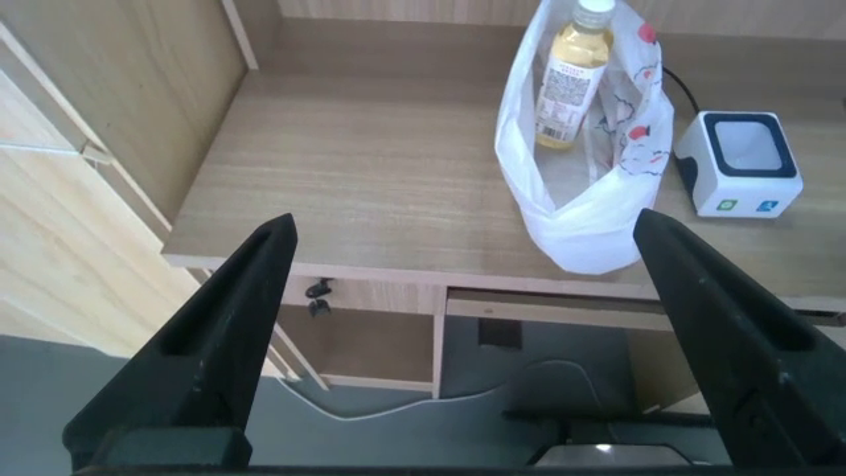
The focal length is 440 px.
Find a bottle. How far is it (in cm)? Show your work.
Pixel: (583, 41)
Edges: (548, 64), (599, 79)
Size in the image = √((599 − 548)² + (79 − 64)²) = 53 px
Physical size ≈ 5.7 cm
Distance from the camera = focal length × physical size / size in the image = 440 × 5.7 / 53 = 47.3 cm
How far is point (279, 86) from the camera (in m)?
0.639
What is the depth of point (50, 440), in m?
1.086
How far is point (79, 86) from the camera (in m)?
0.401
